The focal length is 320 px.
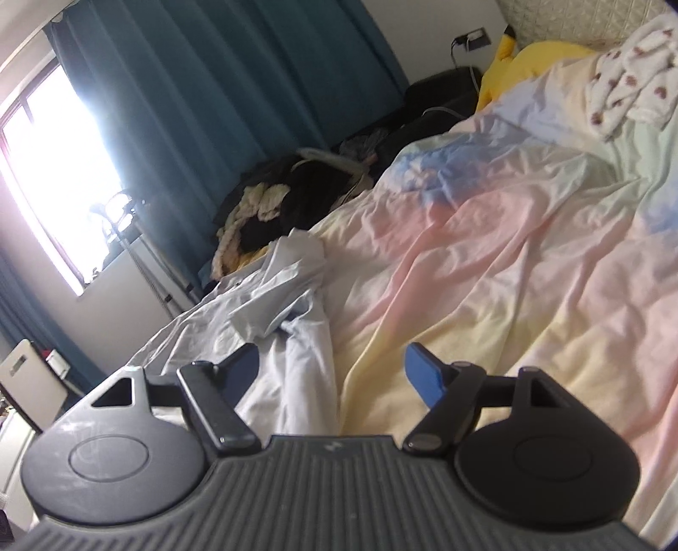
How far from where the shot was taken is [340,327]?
380mm

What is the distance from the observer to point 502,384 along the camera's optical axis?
7.7cm

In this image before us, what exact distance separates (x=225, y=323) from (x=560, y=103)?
0.738 meters

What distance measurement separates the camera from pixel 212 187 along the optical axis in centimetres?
152.5

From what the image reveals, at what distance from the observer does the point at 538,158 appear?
0.391 metres

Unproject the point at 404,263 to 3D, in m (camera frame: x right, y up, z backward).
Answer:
(0.093, 0.013, -0.397)

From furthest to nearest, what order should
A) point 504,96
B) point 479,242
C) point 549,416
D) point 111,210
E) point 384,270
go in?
1. point 111,210
2. point 504,96
3. point 384,270
4. point 479,242
5. point 549,416

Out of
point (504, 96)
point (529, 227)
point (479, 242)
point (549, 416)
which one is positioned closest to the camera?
point (549, 416)

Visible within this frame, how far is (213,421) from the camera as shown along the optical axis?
61 mm

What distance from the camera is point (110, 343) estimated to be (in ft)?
5.180

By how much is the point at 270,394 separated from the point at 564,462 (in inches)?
12.71

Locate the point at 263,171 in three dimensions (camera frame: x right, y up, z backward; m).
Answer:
(-0.324, 0.484, -1.430)

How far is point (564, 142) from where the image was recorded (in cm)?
40.3

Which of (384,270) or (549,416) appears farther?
(384,270)

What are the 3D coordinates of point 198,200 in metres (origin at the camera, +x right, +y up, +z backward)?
(-0.690, 0.382, -1.518)

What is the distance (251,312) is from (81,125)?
1766mm

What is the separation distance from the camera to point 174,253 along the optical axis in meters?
1.421

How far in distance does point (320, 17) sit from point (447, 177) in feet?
5.186

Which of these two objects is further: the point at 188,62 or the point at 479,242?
the point at 188,62

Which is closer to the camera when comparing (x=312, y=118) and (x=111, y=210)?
(x=111, y=210)

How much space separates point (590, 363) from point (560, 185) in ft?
0.902

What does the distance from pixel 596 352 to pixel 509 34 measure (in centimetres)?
85.9

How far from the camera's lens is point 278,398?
1.050 ft
